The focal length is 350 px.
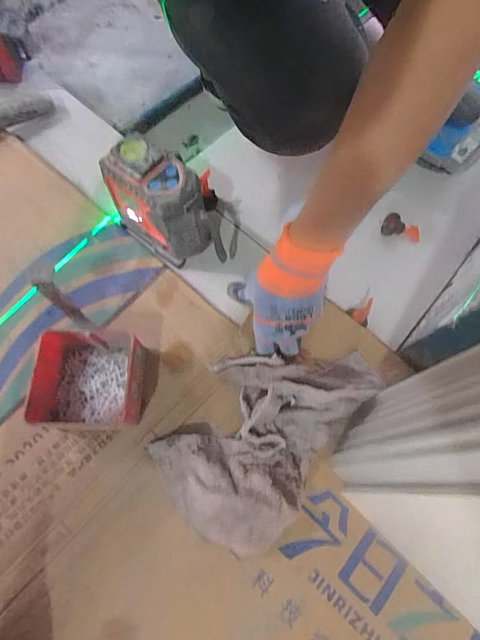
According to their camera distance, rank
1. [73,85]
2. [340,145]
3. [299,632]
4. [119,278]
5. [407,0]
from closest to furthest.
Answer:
[407,0] < [340,145] < [299,632] < [119,278] < [73,85]

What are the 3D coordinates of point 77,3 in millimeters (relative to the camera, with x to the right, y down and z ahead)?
(-304, -594, 661)

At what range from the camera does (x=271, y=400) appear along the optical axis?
1.136ft

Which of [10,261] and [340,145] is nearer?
[340,145]

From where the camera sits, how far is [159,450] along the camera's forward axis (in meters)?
0.375

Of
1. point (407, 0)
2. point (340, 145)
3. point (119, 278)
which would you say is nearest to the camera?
point (407, 0)

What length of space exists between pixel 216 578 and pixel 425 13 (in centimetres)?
46.8

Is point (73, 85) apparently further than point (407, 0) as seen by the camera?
Yes

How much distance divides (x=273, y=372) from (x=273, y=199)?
244mm

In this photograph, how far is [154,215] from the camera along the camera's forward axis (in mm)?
382

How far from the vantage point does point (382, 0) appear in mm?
430

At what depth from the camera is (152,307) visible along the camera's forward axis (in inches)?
17.20

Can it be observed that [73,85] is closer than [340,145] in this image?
No

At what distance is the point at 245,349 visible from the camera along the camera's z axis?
427mm

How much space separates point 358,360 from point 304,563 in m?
0.221

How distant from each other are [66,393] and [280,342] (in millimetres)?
245

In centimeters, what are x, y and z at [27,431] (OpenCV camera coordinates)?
(-23.0, 12.0, 38.2)

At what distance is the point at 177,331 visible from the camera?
428 mm

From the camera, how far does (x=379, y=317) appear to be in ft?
1.488

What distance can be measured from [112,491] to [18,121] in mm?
516

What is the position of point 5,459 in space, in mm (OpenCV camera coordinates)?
(-248, 147, 373)

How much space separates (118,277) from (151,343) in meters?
0.099

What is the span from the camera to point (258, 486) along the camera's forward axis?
0.338m
